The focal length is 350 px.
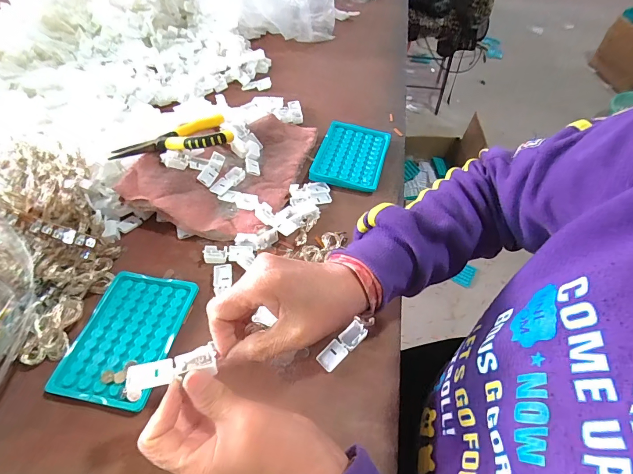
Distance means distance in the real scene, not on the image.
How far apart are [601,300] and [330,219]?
30.7 centimetres

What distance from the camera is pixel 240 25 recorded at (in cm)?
76.4

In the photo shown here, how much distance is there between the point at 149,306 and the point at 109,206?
169 mm

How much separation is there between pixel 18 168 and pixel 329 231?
0.368m

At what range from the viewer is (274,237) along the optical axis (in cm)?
43.7

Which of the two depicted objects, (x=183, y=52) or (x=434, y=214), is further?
(x=183, y=52)

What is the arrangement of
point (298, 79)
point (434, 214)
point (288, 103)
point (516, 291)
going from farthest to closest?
point (298, 79), point (288, 103), point (434, 214), point (516, 291)

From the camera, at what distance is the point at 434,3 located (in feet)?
5.487

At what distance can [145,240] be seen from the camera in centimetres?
44.3

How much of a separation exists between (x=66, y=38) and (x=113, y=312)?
2.159ft

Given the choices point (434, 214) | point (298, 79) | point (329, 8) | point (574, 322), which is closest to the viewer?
point (574, 322)

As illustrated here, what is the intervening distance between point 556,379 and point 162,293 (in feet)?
1.178

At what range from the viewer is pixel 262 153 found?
52.4 cm

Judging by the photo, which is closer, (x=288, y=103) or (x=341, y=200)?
(x=341, y=200)

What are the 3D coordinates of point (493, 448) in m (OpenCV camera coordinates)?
(0.122, 0.147, 0.238)

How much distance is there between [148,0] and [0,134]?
421mm

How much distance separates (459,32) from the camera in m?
1.614

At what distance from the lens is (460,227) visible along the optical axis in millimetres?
310

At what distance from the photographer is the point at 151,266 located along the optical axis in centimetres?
41.8

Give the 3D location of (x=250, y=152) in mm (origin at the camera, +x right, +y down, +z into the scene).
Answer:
(-94, -122, 503)

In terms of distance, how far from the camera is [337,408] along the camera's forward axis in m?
0.314

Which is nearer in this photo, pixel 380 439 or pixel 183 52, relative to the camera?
pixel 380 439

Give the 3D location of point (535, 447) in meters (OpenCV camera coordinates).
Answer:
(0.123, 0.118, 0.193)
